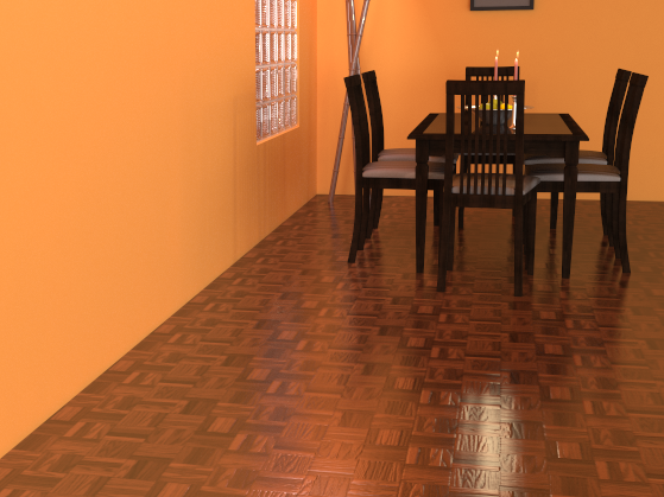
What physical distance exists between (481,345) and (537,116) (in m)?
2.08

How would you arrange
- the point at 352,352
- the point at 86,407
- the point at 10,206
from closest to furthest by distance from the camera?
the point at 10,206, the point at 86,407, the point at 352,352

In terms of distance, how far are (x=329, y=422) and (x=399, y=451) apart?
0.24m

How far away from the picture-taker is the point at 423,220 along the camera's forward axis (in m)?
4.35

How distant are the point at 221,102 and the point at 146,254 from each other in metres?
1.08

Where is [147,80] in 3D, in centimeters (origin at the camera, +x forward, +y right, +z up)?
(336, -59, 54)

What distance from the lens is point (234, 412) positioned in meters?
2.74

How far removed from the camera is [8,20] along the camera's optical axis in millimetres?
2380

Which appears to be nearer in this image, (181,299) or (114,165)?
(114,165)

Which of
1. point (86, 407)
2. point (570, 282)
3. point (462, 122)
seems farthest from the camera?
point (570, 282)

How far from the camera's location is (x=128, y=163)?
321 centimetres

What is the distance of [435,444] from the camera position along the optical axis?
8.34ft

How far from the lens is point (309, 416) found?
2.71 meters

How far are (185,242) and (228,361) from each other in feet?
2.60

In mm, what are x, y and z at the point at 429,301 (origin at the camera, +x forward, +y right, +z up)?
(3917, 355, -197)

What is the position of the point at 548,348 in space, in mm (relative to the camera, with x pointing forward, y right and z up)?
(3344, 669, -311)

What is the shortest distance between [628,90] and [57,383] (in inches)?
113

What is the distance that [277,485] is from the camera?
229 centimetres

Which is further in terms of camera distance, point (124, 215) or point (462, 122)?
point (462, 122)

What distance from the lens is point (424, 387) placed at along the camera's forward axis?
9.70ft

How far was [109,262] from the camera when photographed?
121 inches

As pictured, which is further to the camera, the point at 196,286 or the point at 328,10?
the point at 328,10

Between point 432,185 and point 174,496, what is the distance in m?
2.49
